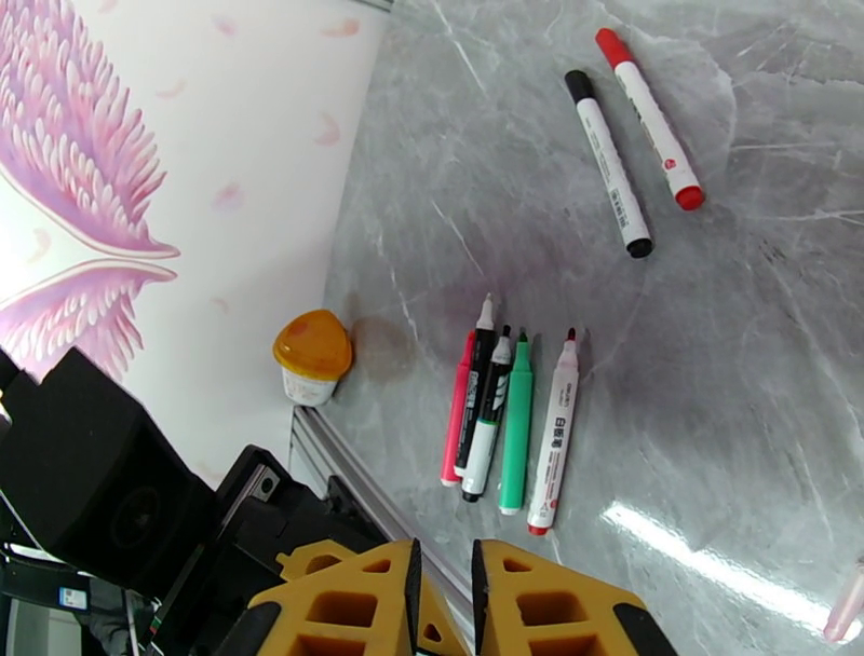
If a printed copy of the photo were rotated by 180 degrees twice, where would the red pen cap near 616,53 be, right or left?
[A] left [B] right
B
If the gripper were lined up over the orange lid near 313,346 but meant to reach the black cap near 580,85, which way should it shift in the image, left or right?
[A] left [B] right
B
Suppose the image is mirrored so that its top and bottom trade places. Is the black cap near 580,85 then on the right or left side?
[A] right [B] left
A
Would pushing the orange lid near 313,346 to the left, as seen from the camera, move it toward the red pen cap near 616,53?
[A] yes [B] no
B
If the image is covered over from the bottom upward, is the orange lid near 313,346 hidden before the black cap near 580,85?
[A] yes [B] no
A
